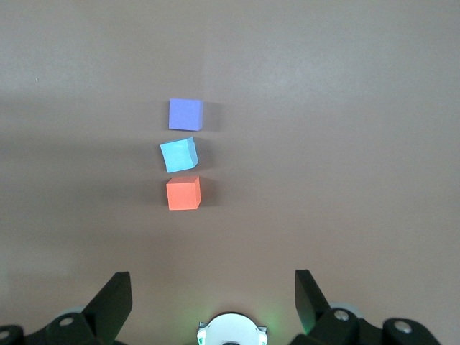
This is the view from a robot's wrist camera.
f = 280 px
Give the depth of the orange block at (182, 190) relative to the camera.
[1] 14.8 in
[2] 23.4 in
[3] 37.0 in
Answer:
[2]
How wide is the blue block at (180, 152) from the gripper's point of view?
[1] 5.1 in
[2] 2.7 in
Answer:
[2]
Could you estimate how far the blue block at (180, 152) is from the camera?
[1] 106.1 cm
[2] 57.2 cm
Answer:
[2]
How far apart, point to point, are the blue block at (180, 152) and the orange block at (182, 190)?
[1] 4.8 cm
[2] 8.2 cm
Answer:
[2]
